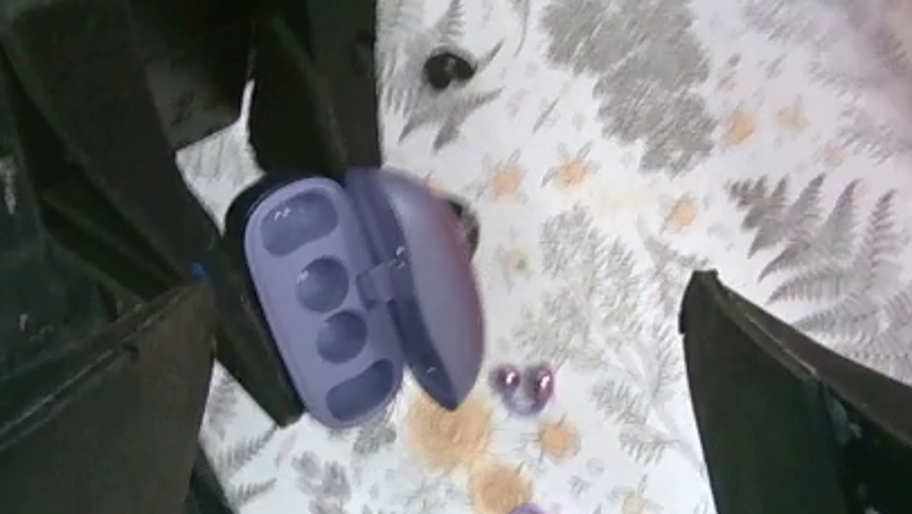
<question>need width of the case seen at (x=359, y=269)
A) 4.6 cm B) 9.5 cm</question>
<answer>A</answer>
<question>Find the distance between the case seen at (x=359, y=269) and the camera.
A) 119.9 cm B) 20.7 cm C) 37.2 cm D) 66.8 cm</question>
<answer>B</answer>
